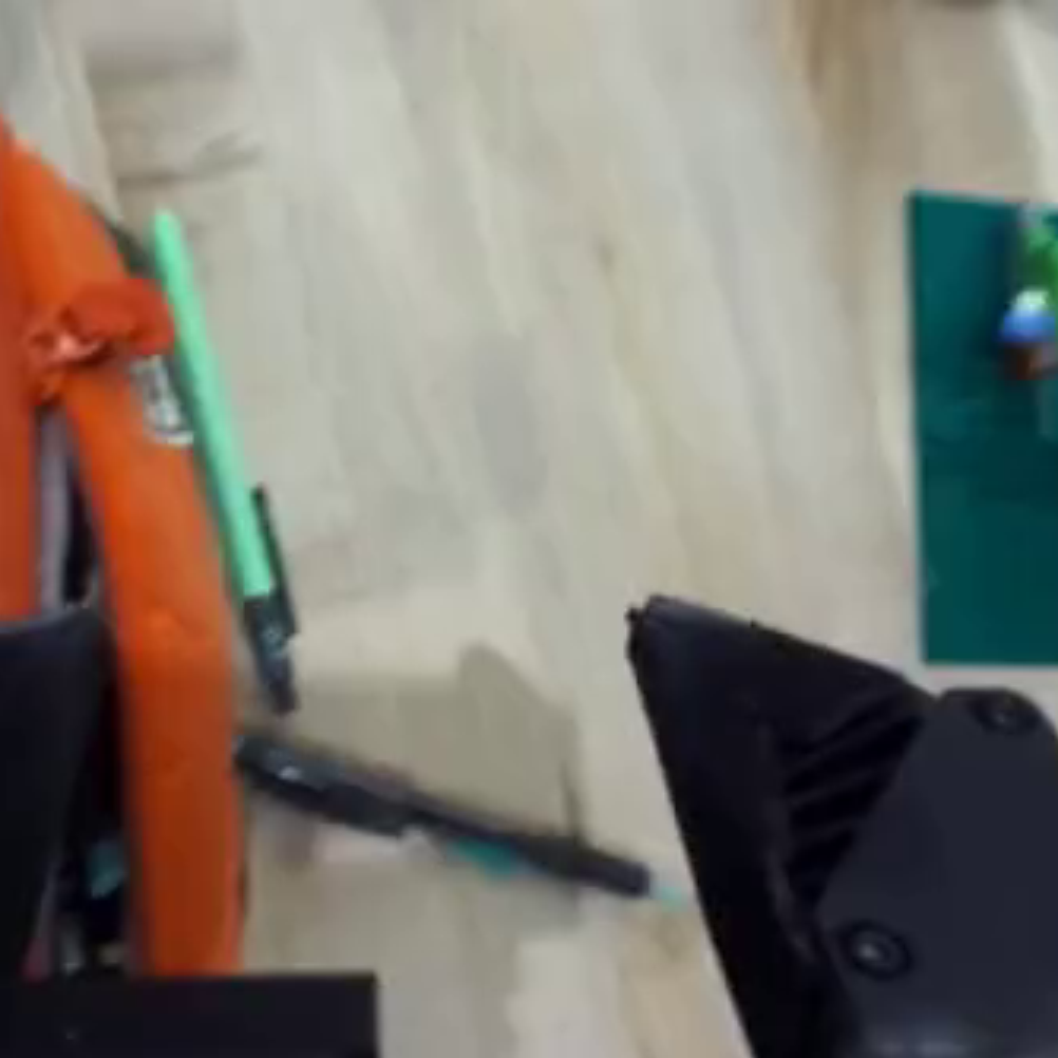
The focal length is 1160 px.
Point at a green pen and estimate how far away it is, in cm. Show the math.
Position in the image: (251, 549)
Endpoints: (157, 214), (293, 706)
Span in pixels = √((293 - 157)² + (706 - 214)²) = 510 px
True span ≈ 14.3 cm
Depth = focal length · true span / span in pixels = 1160 · 14.3 / 510 = 32.5 cm
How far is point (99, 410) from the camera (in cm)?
22.3
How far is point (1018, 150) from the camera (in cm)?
40.5
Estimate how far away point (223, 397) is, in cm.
33.1
